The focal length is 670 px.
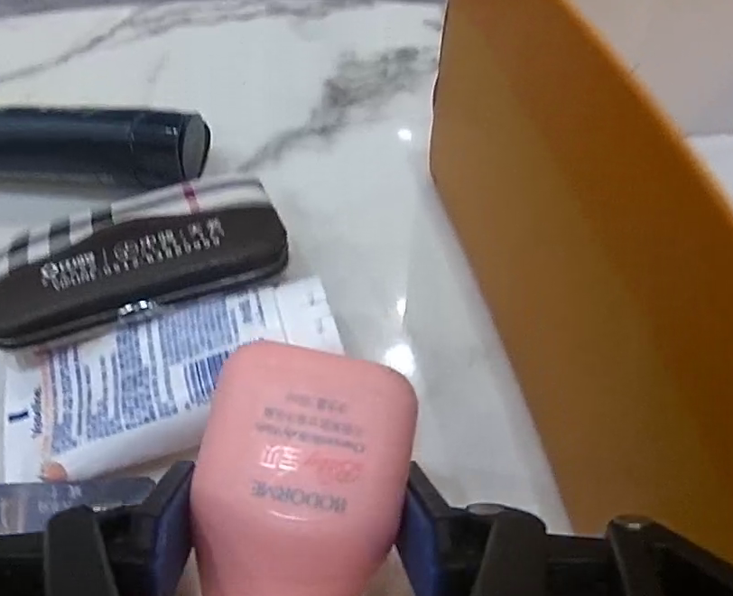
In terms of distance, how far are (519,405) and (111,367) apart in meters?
0.128

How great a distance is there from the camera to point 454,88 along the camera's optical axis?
222mm

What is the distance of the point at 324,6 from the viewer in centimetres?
35.3

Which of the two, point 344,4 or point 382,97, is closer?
point 382,97

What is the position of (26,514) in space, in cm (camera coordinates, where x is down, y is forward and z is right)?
(5.8, 15.8, -9.0)

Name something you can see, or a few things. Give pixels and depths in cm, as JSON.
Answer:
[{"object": "pink bottle", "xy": [309, 469], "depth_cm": 10.8}, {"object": "open orange box", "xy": [625, 252], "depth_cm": 13.8}, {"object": "dark cylindrical case", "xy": [60, 144], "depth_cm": 23.8}, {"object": "plaid-and-black case", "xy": [137, 261], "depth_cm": 20.4}]

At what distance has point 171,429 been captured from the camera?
17.9cm

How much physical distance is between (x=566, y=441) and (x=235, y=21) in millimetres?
279

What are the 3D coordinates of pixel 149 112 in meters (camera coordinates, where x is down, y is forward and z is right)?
(-0.071, 0.241, -0.081)

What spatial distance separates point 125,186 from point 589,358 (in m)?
0.184

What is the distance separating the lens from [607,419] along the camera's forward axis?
0.517 feet

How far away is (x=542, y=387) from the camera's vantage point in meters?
0.195

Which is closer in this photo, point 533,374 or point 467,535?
point 467,535

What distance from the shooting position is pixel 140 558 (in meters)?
0.089

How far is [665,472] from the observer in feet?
0.444

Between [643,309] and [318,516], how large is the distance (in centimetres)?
7.9

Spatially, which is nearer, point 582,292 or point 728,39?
point 582,292

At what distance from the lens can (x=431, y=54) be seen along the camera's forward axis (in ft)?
1.073
